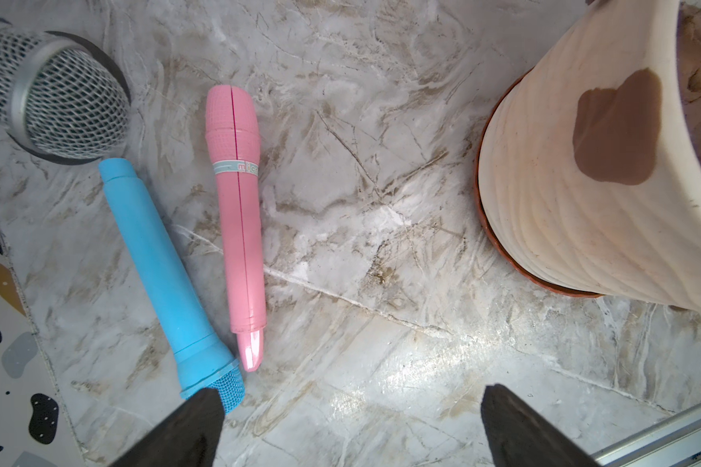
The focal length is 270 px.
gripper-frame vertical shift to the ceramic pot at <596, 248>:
up by 2 cm
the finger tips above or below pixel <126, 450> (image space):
above
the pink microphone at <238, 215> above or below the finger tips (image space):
above
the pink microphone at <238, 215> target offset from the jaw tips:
left by 10 cm, up by 1 cm, forward by 16 cm
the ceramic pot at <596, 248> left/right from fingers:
right by 14 cm
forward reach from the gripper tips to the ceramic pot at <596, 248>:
7 cm
